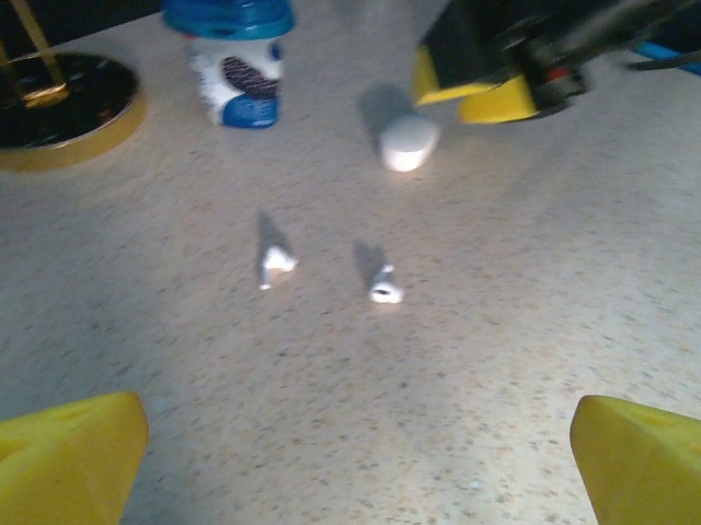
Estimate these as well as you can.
To fit around the case, the fingers should spread 0.045m.
distance from the blue-lidded cup at x=229, y=60 to the case at x=410, y=142 is roughly 0.155m
The case lies at roughly 0.351m from the camera.
